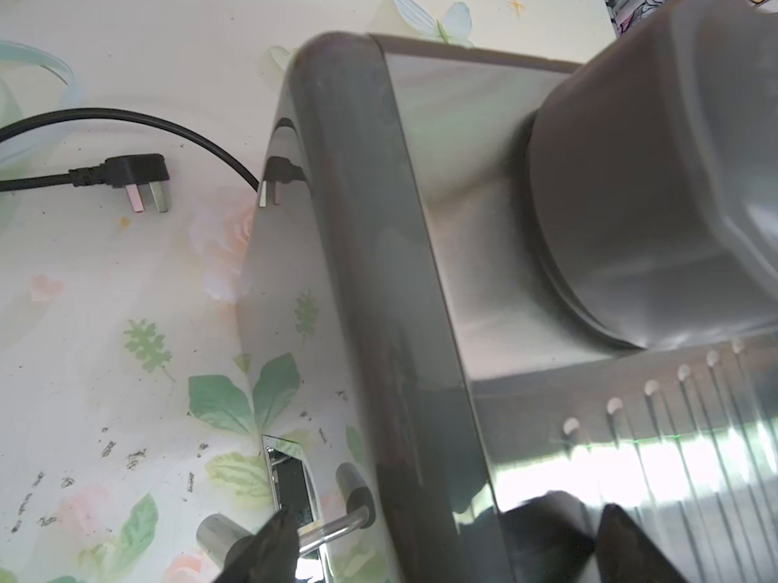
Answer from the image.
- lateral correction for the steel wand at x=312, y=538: left
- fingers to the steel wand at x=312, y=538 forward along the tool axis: 0.023 m
